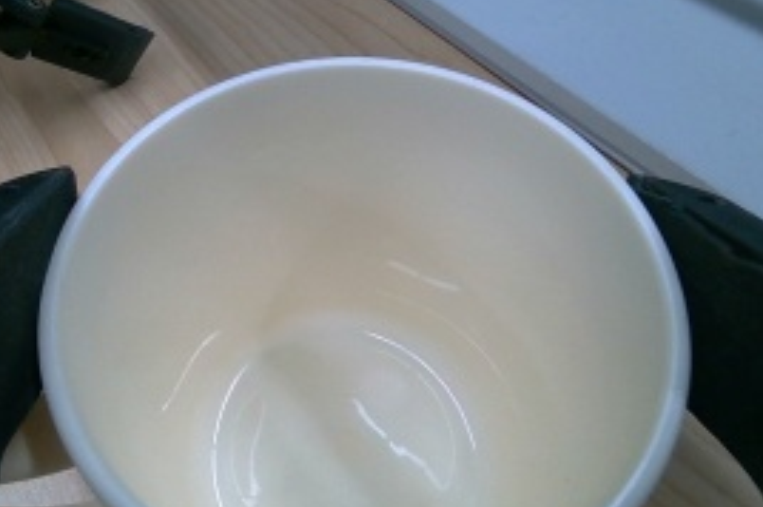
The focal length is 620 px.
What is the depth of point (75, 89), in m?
0.243
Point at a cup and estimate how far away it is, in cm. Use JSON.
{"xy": [362, 297], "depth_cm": 13.2}
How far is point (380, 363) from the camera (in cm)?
12.8
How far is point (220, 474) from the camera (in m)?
0.110
